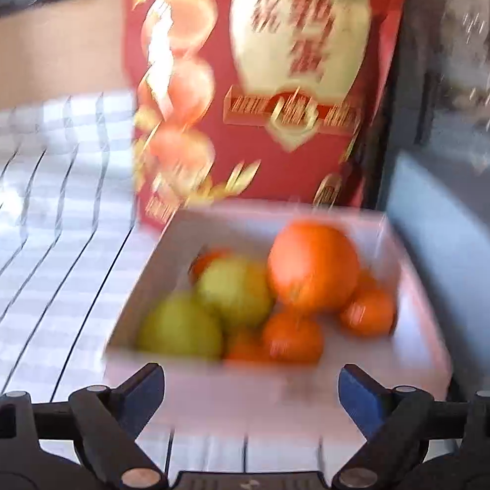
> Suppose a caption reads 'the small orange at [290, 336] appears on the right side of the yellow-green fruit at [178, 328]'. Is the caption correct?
Yes
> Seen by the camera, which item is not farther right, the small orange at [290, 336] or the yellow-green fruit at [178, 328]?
The yellow-green fruit
